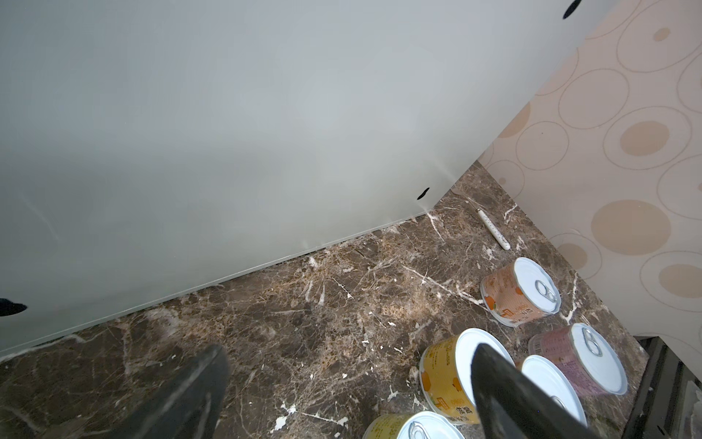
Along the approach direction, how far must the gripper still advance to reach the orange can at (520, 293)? I'd say 18.2 cm.
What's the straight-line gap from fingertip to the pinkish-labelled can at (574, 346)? 35.8 cm in a straight line.
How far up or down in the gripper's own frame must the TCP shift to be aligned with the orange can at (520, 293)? The up/down offset of the orange can at (520, 293) from the tool axis, in the end effector's frame, is 13.8 cm down.
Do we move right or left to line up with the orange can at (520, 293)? Looks like right.
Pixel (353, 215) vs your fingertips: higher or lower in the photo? Pixel (353, 215) is higher in the photo.
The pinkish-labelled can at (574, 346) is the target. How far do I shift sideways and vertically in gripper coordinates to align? You'd move 27.9 cm right and 17.7 cm down.
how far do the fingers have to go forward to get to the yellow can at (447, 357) 9.7 cm from the fingertips.
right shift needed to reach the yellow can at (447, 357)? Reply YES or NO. YES.
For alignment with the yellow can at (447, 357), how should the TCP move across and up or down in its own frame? It's 10.0 cm right and 13.6 cm down in the gripper's frame.
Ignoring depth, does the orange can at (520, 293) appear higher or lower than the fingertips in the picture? The orange can at (520, 293) is higher in the picture.
